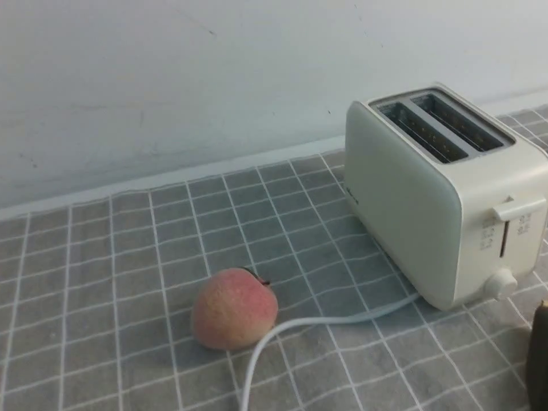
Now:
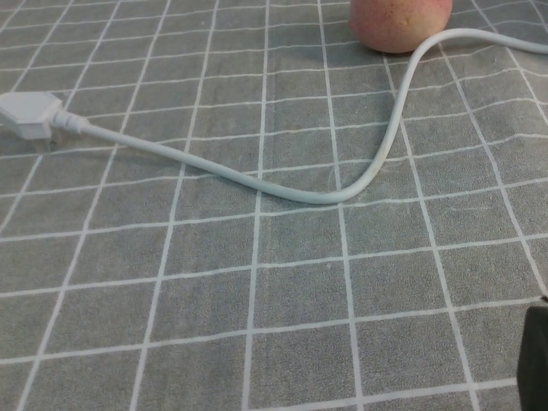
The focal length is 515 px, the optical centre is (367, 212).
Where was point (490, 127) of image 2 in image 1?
out of view
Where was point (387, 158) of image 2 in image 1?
out of view
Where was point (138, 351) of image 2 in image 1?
out of view
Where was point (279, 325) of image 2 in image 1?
out of view
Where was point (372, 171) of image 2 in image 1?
out of view
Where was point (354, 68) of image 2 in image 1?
[200, 370]
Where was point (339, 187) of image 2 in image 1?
out of view
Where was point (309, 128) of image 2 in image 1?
out of view
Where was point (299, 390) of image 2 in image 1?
out of view
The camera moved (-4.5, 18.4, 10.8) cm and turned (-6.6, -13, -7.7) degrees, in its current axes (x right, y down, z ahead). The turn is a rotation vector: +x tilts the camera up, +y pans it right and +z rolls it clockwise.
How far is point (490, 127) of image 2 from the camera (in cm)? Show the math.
Same point in image 1: out of view, so can't triangulate
Estimated depth ≈ 35.0 cm
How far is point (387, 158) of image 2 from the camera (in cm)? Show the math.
Same point in image 1: out of view, so can't triangulate
Estimated depth ≈ 32.2 cm
